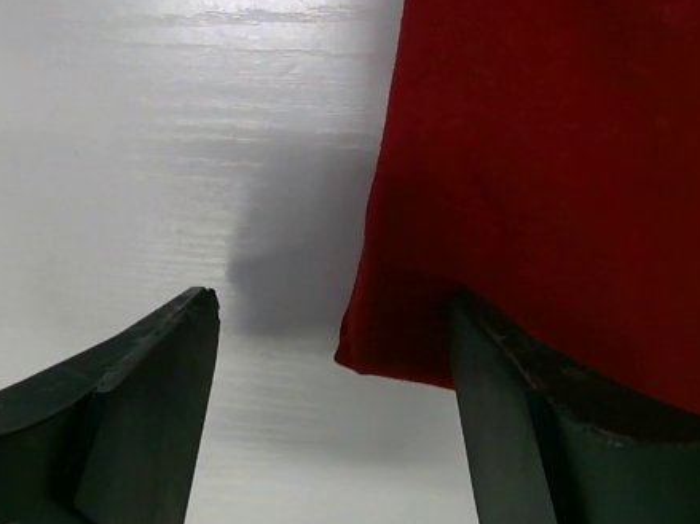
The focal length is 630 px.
Q1. Which direction, left or right, aligns the end effector with the red cloth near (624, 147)?
A1. right

Q2. Distance the end effector must still advance to draw even with the red cloth, in m?
A2. 0.016 meters

